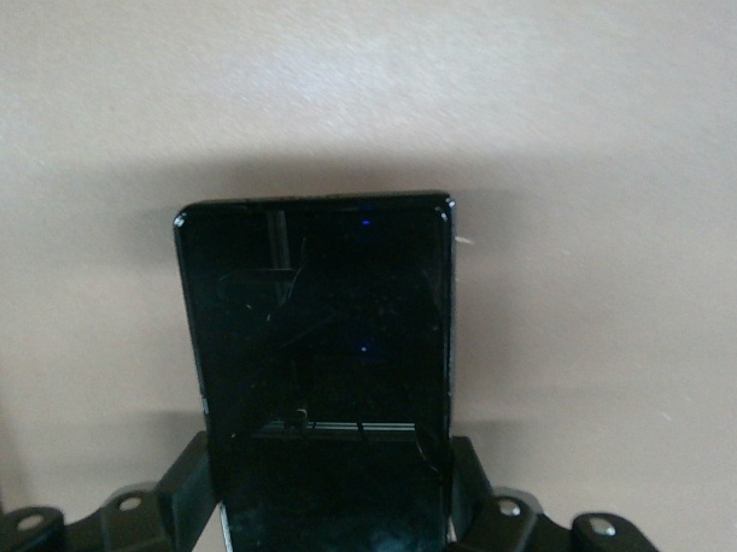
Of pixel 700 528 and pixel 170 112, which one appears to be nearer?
pixel 170 112

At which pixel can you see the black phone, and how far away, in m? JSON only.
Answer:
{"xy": [323, 353], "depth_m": 0.124}

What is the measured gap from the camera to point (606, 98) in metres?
0.128

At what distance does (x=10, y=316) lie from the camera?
14.8 centimetres

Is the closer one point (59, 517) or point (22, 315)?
point (59, 517)

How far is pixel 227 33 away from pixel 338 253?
6.8cm

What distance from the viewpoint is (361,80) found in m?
0.128

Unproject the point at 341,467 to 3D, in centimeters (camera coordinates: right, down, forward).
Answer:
(-0.8, 5.5, 13.3)

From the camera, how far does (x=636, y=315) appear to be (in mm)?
143

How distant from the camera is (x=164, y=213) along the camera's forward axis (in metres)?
0.138

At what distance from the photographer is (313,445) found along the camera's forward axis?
0.132 metres

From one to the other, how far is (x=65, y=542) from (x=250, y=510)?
0.049 m

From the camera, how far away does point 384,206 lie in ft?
0.369

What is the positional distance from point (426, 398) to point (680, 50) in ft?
0.380

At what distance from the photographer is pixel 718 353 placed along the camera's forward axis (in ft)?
0.480

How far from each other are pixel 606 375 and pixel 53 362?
0.590 feet

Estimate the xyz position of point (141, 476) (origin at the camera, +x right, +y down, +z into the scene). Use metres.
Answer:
(-0.080, 0.071, 0.162)

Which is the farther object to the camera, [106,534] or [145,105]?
[145,105]
